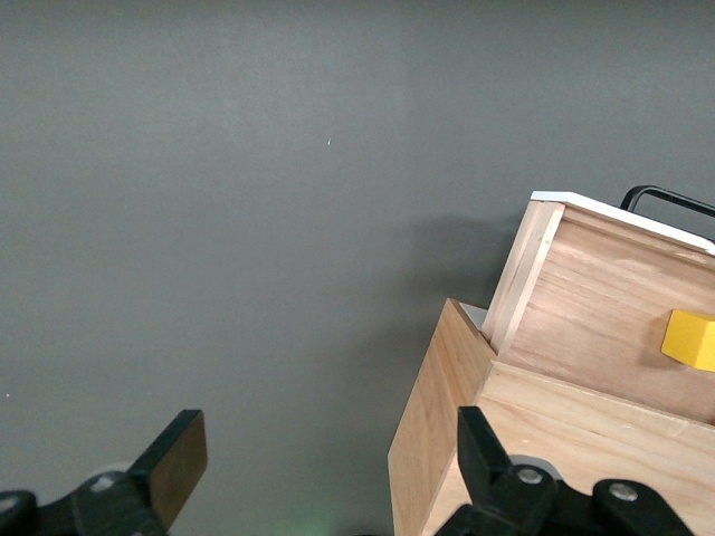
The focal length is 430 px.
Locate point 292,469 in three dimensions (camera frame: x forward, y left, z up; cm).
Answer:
(65.5, 10.5, -29.9)

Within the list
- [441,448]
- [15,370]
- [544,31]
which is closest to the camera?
[441,448]

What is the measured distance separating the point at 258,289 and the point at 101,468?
1.264 ft

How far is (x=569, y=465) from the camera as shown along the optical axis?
0.40 meters

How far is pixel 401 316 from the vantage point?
595 millimetres

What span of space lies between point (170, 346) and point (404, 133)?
1.417 feet

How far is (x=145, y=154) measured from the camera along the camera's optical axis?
54.5cm

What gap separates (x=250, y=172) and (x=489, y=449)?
19.56 inches

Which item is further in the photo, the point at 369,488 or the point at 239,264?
the point at 369,488

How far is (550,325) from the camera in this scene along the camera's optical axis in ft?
1.55

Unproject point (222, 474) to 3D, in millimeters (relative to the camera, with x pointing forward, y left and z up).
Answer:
(658, 211, -308)

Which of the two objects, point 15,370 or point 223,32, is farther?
point 15,370

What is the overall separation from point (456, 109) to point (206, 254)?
0.37 metres

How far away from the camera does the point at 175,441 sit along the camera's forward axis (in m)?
0.13

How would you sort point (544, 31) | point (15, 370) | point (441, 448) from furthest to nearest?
point (15, 370) > point (544, 31) > point (441, 448)

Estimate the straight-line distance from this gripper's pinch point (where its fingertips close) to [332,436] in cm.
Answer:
51.0

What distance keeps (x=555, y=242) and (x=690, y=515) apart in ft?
0.95

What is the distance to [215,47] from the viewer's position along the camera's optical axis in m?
0.52

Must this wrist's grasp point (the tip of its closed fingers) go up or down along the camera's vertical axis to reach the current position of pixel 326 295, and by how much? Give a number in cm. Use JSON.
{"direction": "up", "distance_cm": 3.2}

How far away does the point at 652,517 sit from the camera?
3.50 inches

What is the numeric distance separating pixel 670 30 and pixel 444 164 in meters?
0.30

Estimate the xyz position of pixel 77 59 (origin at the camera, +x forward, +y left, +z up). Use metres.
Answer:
(0.519, 0.343, 0.258)

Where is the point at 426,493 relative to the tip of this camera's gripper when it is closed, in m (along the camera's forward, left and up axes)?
(0.273, -0.077, -0.162)

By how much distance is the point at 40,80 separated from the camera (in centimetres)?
52.5

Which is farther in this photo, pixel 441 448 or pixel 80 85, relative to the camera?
pixel 80 85

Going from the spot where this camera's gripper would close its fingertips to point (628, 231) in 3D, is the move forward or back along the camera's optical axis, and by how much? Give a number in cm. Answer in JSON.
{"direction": "forward", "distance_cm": 24.5}

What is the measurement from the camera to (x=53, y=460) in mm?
654
